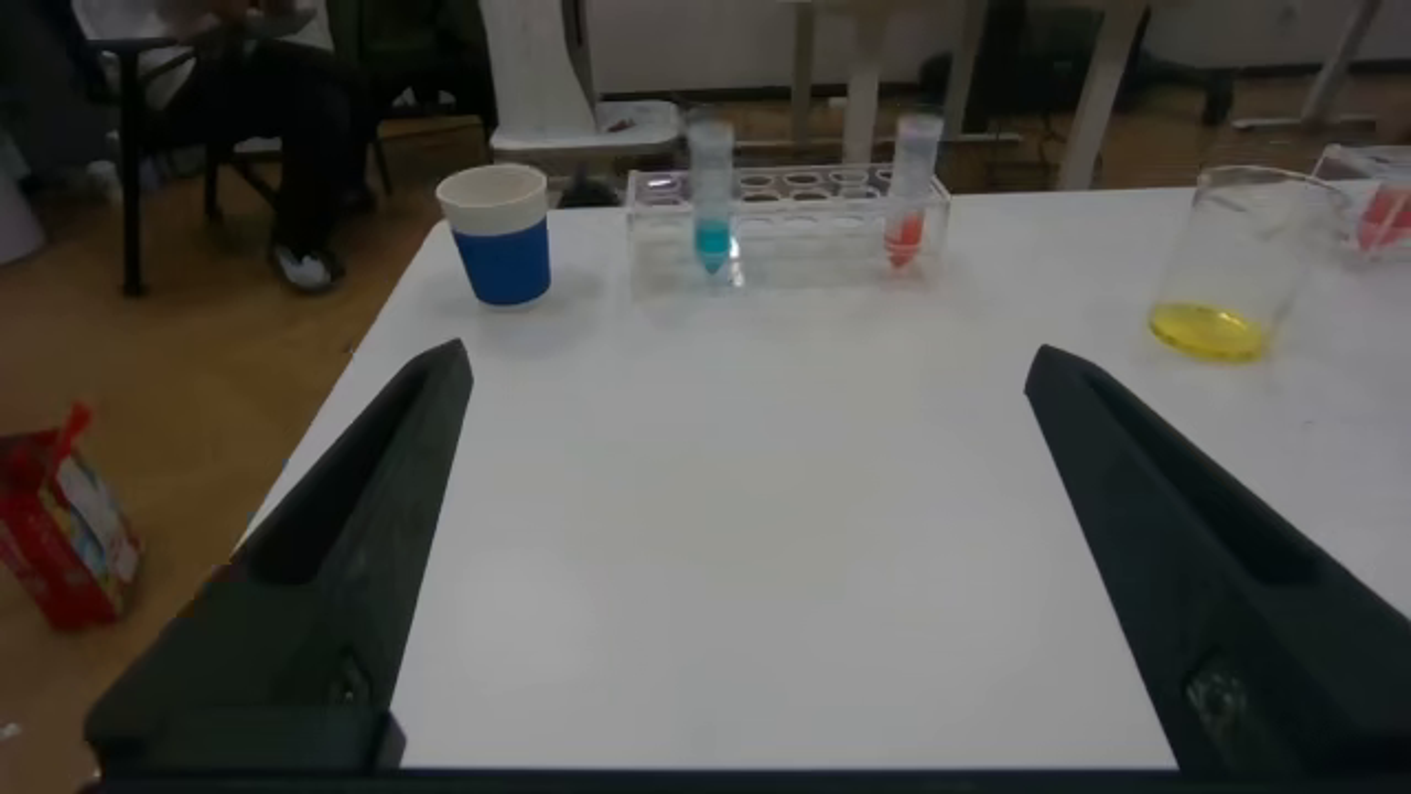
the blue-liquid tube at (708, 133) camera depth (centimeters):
50
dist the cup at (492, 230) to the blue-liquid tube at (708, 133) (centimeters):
17
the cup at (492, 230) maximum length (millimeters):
103
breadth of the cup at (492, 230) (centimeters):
6
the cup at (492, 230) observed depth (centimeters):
49
